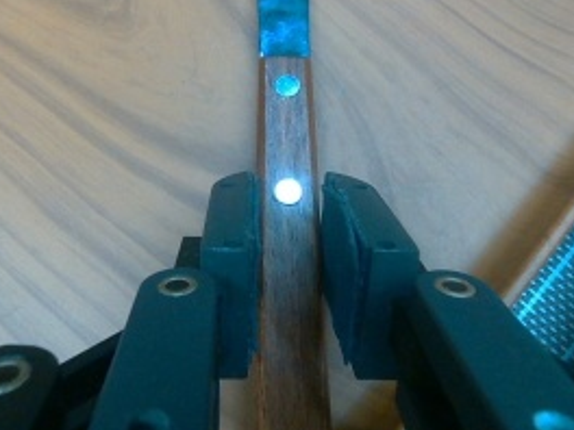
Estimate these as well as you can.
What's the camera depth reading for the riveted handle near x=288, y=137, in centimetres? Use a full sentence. The camera depth at the riveted handle near x=288, y=137 is 9.8 cm.
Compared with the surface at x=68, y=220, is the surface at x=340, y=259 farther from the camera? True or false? False
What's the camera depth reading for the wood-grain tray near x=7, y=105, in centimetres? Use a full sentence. Measured from the camera, the wood-grain tray near x=7, y=105 is 11.7 cm away.
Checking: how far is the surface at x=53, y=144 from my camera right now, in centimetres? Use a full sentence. The camera sees the surface at x=53, y=144 at a depth of 11.6 cm.
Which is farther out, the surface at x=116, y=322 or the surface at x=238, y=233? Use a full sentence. For the surface at x=116, y=322 versus the surface at x=238, y=233, the deeper object is the surface at x=116, y=322.
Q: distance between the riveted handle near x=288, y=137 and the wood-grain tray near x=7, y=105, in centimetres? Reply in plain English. Straight-line distance, the riveted handle near x=288, y=137 to the wood-grain tray near x=7, y=105: 7.7 cm.
